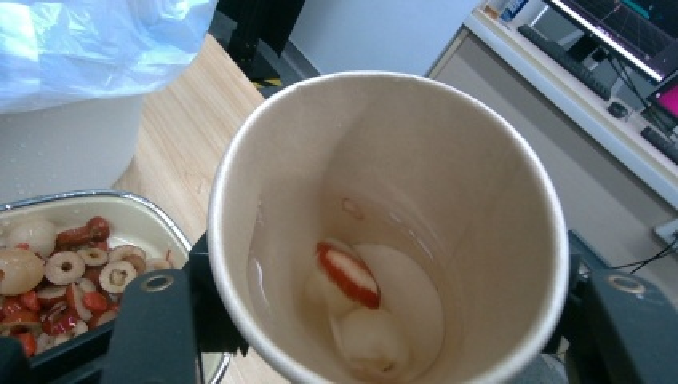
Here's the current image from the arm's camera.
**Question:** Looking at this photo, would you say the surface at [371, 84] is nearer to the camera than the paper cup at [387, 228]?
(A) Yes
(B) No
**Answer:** A

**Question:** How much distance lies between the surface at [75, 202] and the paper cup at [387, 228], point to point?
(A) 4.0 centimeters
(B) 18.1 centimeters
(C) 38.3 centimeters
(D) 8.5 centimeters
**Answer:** B

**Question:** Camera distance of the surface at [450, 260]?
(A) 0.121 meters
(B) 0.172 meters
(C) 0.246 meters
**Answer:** A

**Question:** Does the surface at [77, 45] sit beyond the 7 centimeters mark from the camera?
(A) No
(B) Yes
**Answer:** B

